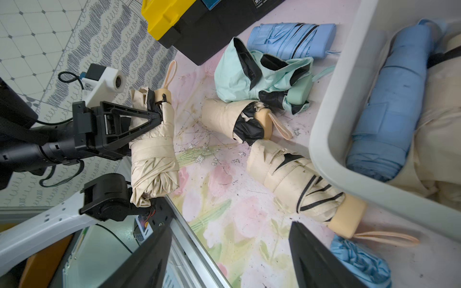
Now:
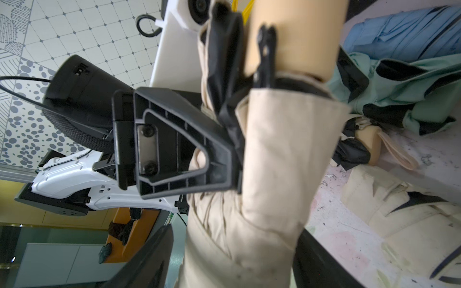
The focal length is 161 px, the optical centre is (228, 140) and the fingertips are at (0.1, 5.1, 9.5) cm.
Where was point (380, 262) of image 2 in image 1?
[273, 212]
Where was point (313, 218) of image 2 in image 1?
[230, 192]
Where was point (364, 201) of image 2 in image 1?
[260, 166]
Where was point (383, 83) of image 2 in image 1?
[269, 74]
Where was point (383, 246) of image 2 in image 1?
[274, 200]
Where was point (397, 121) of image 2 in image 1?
[280, 104]
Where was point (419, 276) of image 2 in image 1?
[293, 214]
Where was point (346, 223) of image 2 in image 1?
[252, 189]
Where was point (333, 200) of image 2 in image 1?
[243, 173]
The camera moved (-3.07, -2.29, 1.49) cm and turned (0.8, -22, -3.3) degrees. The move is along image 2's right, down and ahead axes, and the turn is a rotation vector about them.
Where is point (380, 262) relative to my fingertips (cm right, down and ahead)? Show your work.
Same point in image 1: (273, 212)
Lens distortion: small
Without the rotation = (273, 212) rotated by (-0.8, 22, 3.3) degrees = (347, 235)
Shift in x = 347 - 380 = -33 px
Pixels from centre = 347 - 228 = 119 px
Depth = (focal length × move right - pixels from centre × move ahead) / shift = (161 × (-3.07) - 119 × 1.49) / (-33) = (-494.27 - 177.31) / (-33) = -671.58 / (-33) = 20.4 cm
Right of the camera ≈ 19.3 cm
Down from the camera ≈ 14.4 cm
From the fingertips = (right, down, depth) - fingertips = (19.3, 14.4, 20.4) - (0.1, 5.1, 9.5) = (19.2, 9.3, 10.9) cm
Between the fingers? no
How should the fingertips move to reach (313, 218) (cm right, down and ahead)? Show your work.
Same point in image 1: (230, 192)
Lens distortion: small
Without the rotation = (230, 192) rotated by (-0.8, 22, 3.3) degrees = (292, 201)
Shift in x = 292 - 313 = -21 px
Pixels from centre = 292 - 228 = 64 px
Depth = (focal length × move right - pixels from centre × move ahead) / shift = (161 × (-3.07) - 64 × 1.49) / (-21) = (-494.27 - 95.36) / (-21) = -589.63 / (-21) = 28.1 cm
Right of the camera ≈ 15.0 cm
Down from the camera ≈ 12.6 cm
From the fingertips = (right, down, depth) - fingertips = (15.0, 12.6, 28.1) - (0.1, 5.1, 9.5) = (14.9, 7.5, 18.6) cm
Between the fingers? no
